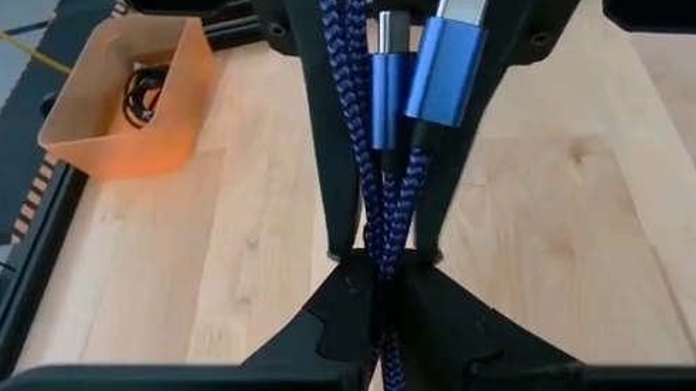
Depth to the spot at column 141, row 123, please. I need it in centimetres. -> 49.5 cm or so.
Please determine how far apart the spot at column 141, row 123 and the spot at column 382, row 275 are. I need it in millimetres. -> I'd say 473 mm.
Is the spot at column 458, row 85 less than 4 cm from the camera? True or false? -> false
